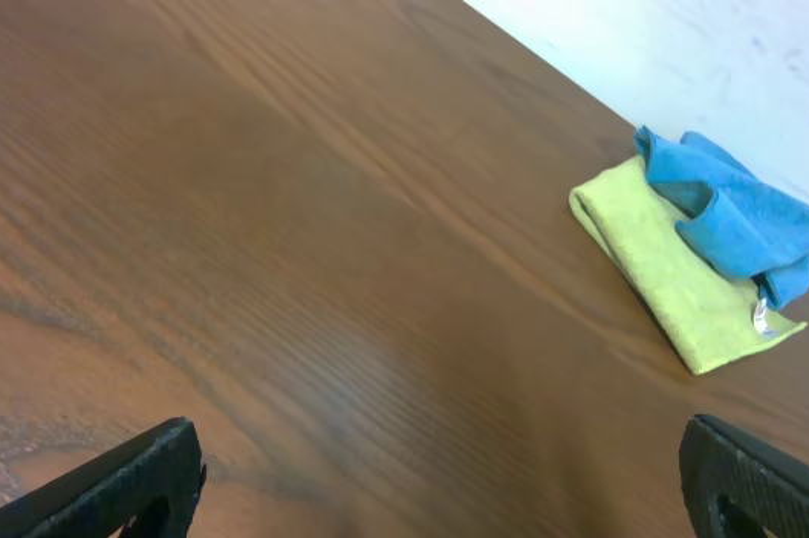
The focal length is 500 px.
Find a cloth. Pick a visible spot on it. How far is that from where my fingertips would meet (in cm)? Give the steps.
Where the fingertips would meet: at (431, 454), depth ≈ 9.5 cm
Cloth: at (701, 304), depth ≈ 38.0 cm
Ahead = object depth - fingertip depth = 38.0 - 9.5 = 28.5 cm
Right of the fingertips ≈ 20.7 cm
Down from the fingertips ≈ -1.0 cm
Distance = √(ahead² + right² + down²) = √(28.5² + 20.7² + (-1.0)²) = 35.2 cm
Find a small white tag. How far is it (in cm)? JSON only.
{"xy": [762, 326], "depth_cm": 41.8}
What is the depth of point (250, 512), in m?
0.186
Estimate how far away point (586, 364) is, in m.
0.311
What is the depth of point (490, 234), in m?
0.343
